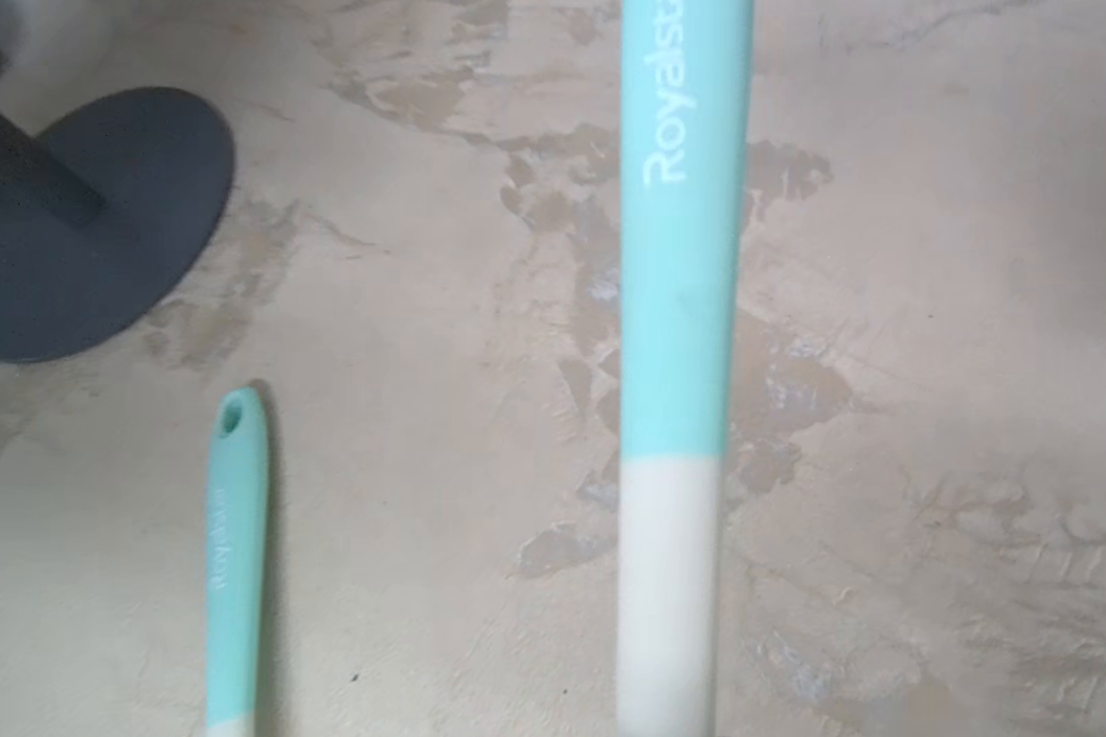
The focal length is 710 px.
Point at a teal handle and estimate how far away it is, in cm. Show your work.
Location: (684, 23)
Edges: (621, 117), (745, 121)
Apparent size = √((745 - 621)² + (121 - 117)²) = 124 px
Real size ≈ 1.8 cm
Depth = focal length × real size / apparent size = 710 × 1.8 / 124 = 10.3 cm
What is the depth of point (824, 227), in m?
0.253
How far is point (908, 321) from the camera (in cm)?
23.3
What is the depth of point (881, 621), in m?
0.200
